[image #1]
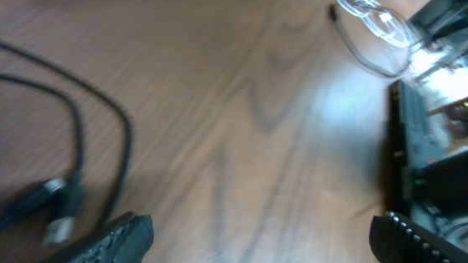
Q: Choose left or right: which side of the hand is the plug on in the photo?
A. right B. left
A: B
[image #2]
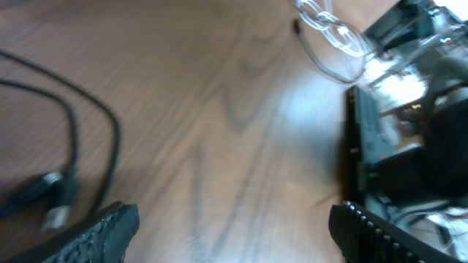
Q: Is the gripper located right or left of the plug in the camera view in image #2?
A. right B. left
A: A
